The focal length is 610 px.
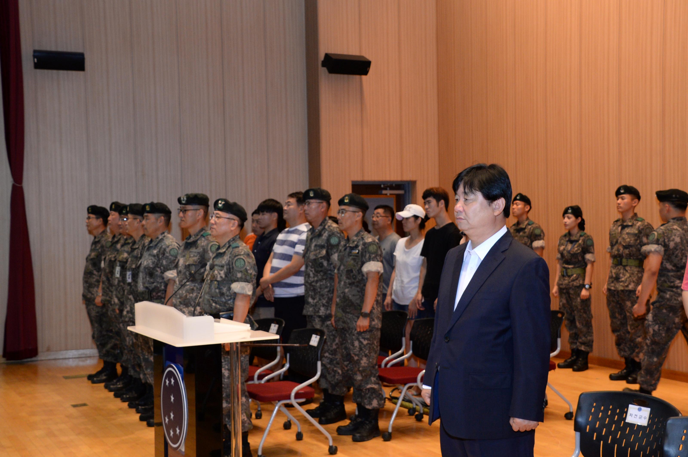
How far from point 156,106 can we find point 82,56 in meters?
1.13

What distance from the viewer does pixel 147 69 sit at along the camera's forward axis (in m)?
8.46

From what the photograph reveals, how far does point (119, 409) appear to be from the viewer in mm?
5402

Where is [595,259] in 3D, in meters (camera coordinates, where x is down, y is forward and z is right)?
(0.35, 6.85, 2.85)

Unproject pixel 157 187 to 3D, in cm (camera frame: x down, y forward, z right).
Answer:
(-57, 848, -261)

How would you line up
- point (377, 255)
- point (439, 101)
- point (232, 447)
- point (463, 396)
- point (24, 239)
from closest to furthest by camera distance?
point (463, 396)
point (232, 447)
point (377, 255)
point (24, 239)
point (439, 101)

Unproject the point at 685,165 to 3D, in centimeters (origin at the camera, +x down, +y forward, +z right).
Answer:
(-62, 589, 332)

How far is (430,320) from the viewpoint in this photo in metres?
4.67

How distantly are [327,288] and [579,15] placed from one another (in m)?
4.66

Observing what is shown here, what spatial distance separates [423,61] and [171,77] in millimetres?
3804

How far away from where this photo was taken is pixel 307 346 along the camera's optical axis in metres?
4.32

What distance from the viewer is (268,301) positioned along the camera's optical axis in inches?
239

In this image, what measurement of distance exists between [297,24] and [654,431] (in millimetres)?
8316

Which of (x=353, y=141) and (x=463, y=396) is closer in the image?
(x=463, y=396)

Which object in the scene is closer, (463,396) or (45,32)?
(463,396)

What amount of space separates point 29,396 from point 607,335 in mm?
6058

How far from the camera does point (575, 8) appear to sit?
7.11 metres

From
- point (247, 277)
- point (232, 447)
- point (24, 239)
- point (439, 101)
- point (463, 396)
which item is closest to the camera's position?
point (463, 396)

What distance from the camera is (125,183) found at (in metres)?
8.30

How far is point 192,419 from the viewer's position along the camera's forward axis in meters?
2.86

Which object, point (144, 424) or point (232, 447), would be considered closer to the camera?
point (232, 447)

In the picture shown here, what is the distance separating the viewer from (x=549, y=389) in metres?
5.74

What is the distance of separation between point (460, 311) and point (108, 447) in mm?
3369
